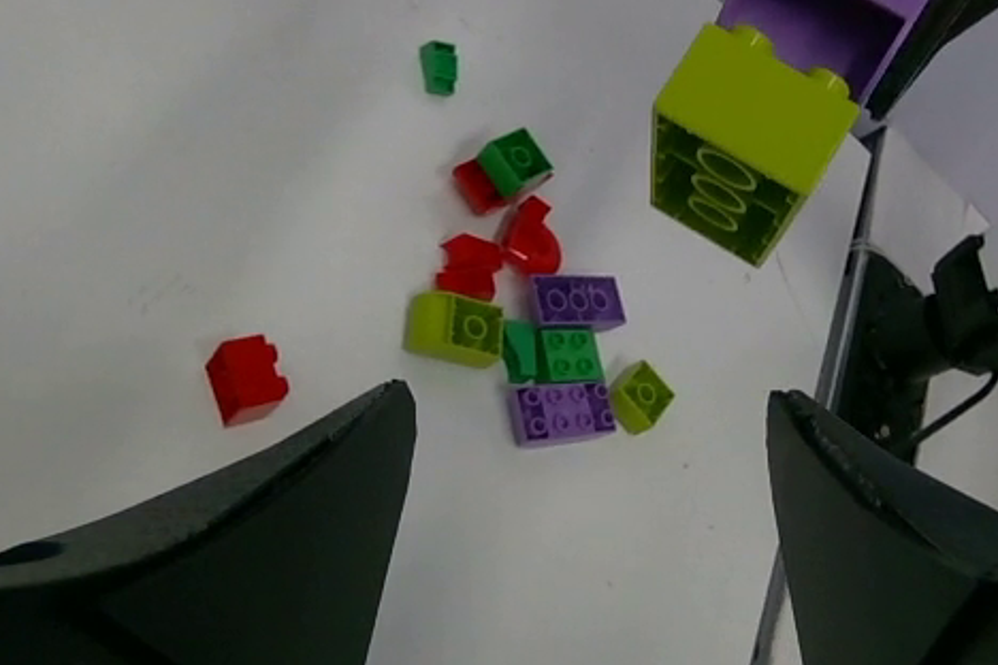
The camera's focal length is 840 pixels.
**Would the small green brick seen at x=455, y=329 turn out too wide for fingers spreading to 10 cm?**
No.

**is the purple brick seen at x=553, y=414 less than 1.5 cm across**
No.

